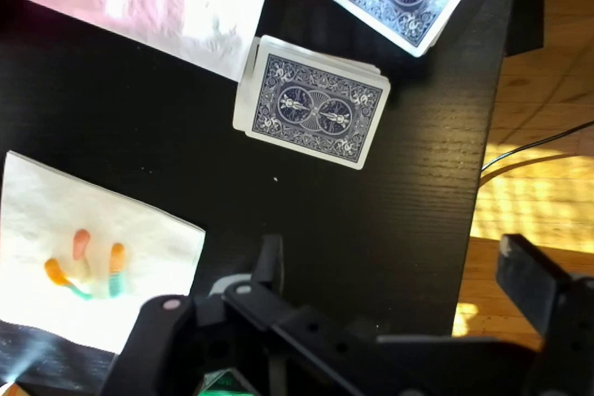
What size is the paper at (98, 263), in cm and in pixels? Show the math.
Real size ~ 17.0 cm
Opposite edges: (0, 234), (188, 291)
Apparent size = sqrt((188 - 0)**2 + (291 - 234)**2) = 196 px
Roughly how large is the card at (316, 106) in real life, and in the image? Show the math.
Real size ~ 8.7 cm
Opposite edges: (257, 89), (377, 125)
Apparent size = sqrt((377 - 257)**2 + (125 - 89)**2) = 125 px
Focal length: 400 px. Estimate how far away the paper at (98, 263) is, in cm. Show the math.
Depth = focal length * real size / apparent size = 400 * 17.0 / 196 = 34.7 cm
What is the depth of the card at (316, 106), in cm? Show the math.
Depth = focal length * real size / apparent size = 400 * 8.7 / 125 = 27.8 cm
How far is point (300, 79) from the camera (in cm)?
27.5
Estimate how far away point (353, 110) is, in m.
0.280
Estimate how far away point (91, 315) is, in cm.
37.7
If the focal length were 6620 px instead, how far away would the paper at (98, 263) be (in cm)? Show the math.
Depth = focal length * real size / apparent size = 6620 * 17.0 / 196 = 574.2 cm
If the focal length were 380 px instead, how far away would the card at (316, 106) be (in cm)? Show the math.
Depth = focal length * real size / apparent size = 380 * 8.7 / 125 = 26.4 cm
